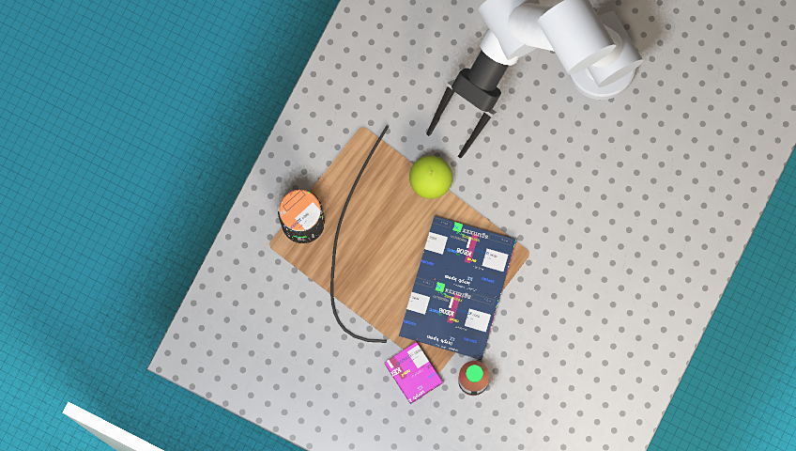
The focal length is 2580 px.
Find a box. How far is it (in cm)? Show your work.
Location: (413, 373)
Edges: (400, 353), (426, 393)
Apparent size = √((426 − 400)² + (393 − 353)²) = 48 px
Actual size ≈ 8.8 cm
Distance = focal length × actual size ÷ apparent size = 2580 × 8.8 ÷ 48 = 473.0 cm
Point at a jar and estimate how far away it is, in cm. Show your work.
Location: (301, 216)
Edges: (280, 222), (322, 210)
Apparent size = √((322 − 280)² + (222 − 210)²) = 44 px
Actual size ≈ 8.0 cm
Distance = focal length × actual size ÷ apparent size = 2580 × 8.0 ÷ 44 = 469.1 cm
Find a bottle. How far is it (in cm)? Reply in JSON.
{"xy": [473, 378], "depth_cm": 461.8}
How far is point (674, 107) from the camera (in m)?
4.826
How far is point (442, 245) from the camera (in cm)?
477.2
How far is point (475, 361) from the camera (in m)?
4.660
